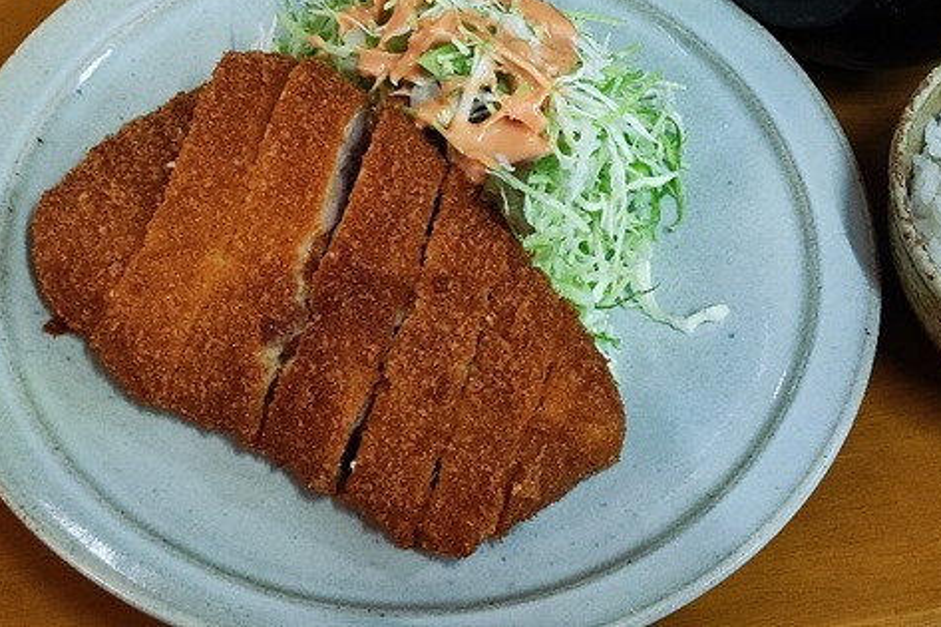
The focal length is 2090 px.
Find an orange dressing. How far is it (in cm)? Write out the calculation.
Pixel: (490, 78)
Endpoints: (353, 6), (546, 108)
Apparent size = √((546 - 353)² + (108 - 6)²) = 218 px
Actual size ≈ 6.4 cm
Depth = focal length × actual size / apparent size = 2090 × 6.4 / 218 = 61.4 cm
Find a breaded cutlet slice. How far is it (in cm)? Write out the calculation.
Pixel: (271, 251)
Endpoints: (207, 426), (335, 72)
Apparent size = √((335 - 207)² + (426 - 72)²) = 376 px
Actual size ≈ 10.2 cm
Depth = focal length × actual size / apparent size = 2090 × 10.2 / 376 = 56.7 cm
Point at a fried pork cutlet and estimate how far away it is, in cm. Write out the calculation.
Pixel: (339, 317)
Endpoints: (96, 150), (593, 472)
Apparent size = √((593 - 96)² + (472 - 150)²) = 592 px
Actual size ≈ 16.0 cm
Depth = focal length × actual size / apparent size = 2090 × 16.0 / 592 = 56.5 cm
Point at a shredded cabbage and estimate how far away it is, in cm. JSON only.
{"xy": [581, 168], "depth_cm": 62.4}
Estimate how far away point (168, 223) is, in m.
0.569
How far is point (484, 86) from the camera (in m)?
0.612
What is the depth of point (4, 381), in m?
0.556
